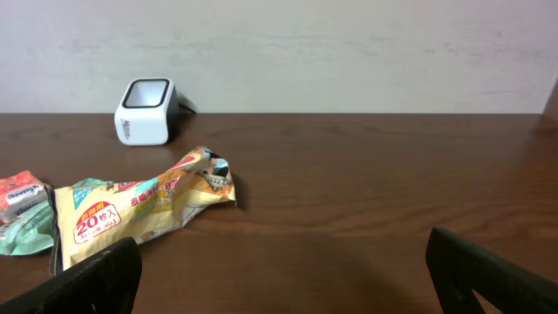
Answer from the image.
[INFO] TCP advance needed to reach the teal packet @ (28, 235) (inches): 6.1
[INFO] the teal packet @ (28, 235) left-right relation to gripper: left
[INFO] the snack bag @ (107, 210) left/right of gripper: left
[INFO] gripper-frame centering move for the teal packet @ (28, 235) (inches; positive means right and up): [-10.1, -4.9]
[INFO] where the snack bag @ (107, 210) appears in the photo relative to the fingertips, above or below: above
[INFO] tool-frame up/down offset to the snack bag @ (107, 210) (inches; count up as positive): -3.1
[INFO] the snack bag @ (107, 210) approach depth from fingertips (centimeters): 13.8
